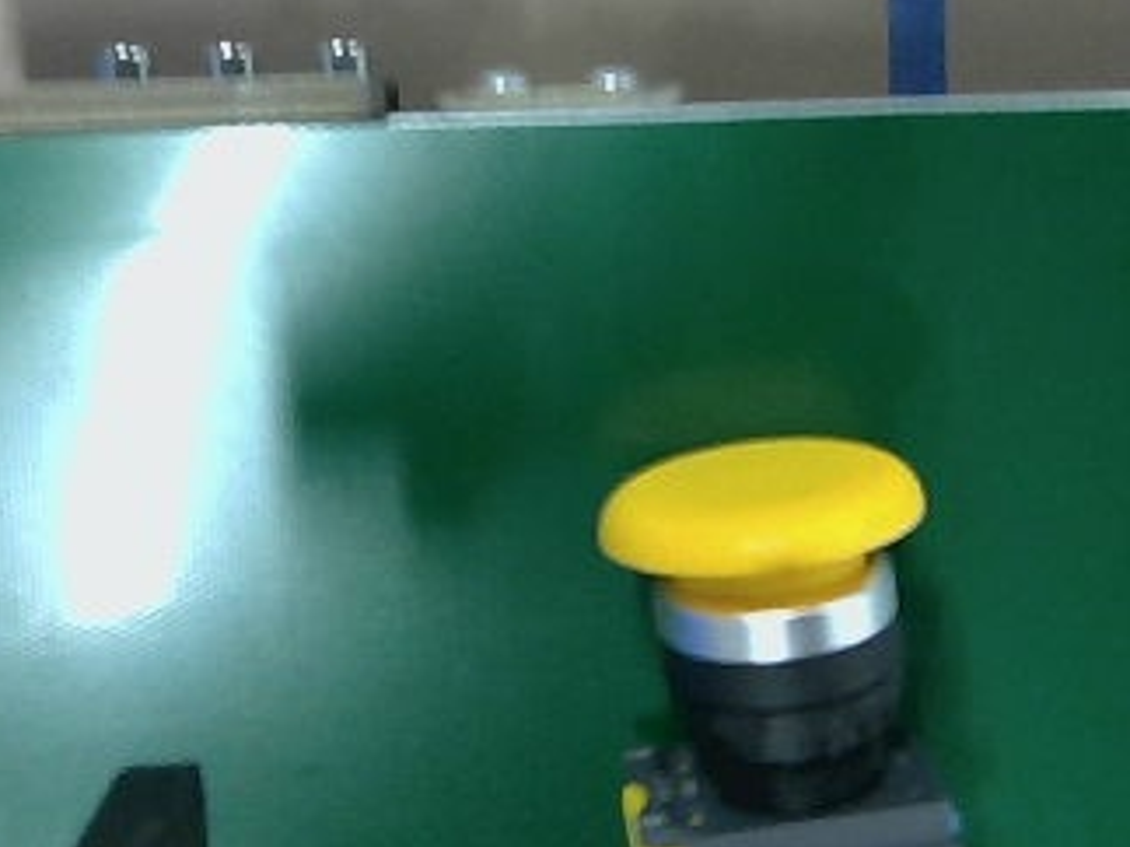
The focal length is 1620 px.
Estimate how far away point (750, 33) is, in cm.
28.0
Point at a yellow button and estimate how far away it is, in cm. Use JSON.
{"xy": [771, 523], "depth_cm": 20.7}
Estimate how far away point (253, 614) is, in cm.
21.6
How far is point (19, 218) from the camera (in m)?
0.209
